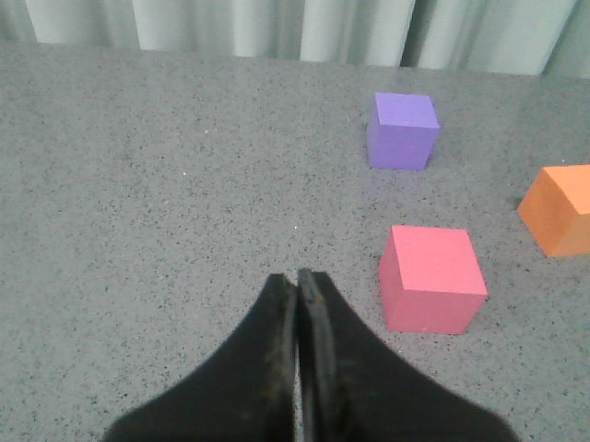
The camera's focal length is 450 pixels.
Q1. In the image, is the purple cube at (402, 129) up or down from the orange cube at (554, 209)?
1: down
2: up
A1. 2

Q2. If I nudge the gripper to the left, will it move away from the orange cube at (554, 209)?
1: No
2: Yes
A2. 2

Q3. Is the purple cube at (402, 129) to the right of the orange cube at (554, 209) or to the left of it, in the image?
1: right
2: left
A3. 2

